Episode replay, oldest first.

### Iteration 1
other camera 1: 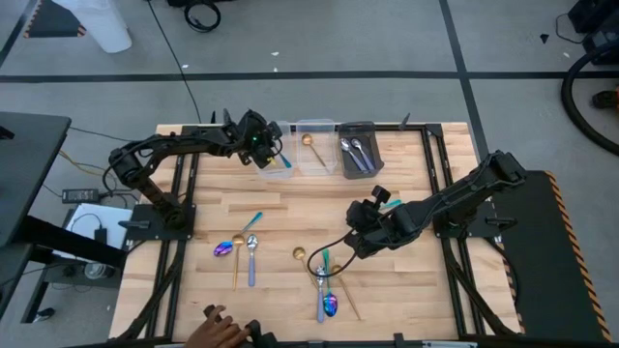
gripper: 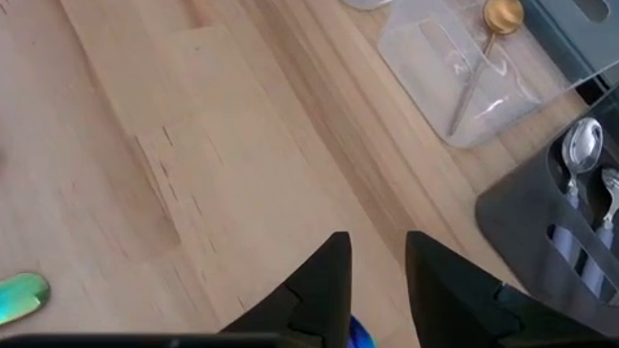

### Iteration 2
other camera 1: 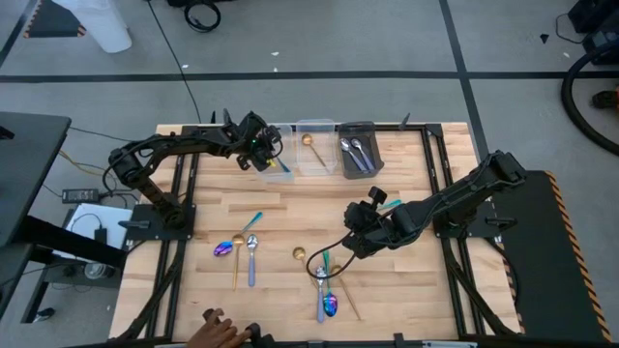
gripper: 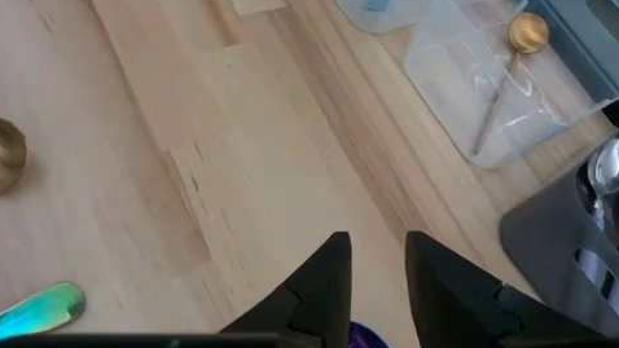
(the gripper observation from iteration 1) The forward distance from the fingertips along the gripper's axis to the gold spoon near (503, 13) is thirty-two centimetres.
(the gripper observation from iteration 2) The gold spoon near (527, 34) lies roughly thirty-six centimetres from the fingertips.
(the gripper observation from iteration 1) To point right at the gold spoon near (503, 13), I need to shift fourteen centimetres to the right and six centimetres up.
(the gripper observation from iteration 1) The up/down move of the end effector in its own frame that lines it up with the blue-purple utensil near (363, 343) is eleven centimetres down.
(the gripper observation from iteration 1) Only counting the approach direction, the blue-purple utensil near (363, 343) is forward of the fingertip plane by eight centimetres.
